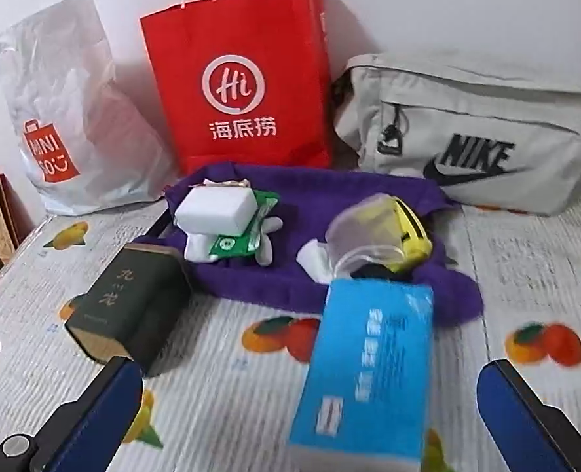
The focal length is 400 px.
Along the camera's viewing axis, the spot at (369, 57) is 45.6 centimeters out.
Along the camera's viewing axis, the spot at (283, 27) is 45.2 centimeters out.
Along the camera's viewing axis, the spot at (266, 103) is 51.7 centimeters out.
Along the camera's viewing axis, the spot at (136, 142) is 55.3 centimeters out.
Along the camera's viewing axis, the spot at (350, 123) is 53.1 centimeters out.
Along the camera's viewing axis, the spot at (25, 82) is 43.5 centimeters out.
